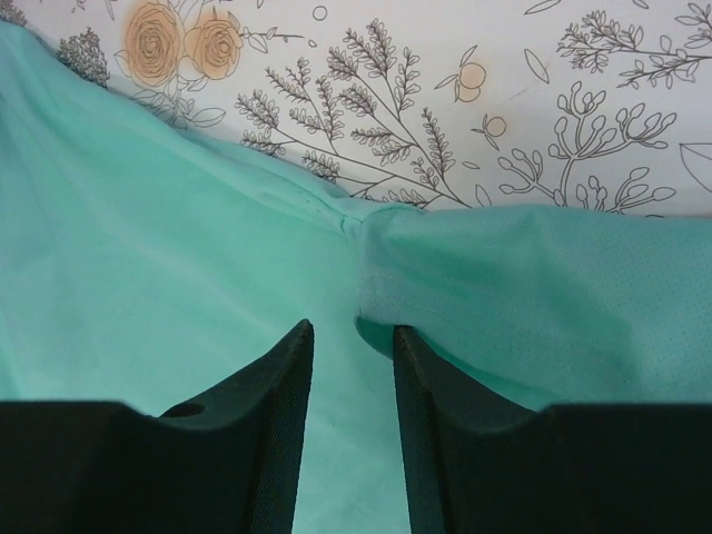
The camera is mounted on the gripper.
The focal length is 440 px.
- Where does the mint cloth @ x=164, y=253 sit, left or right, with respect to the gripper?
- left
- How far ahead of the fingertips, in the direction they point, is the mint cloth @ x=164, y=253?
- about 7.0 cm
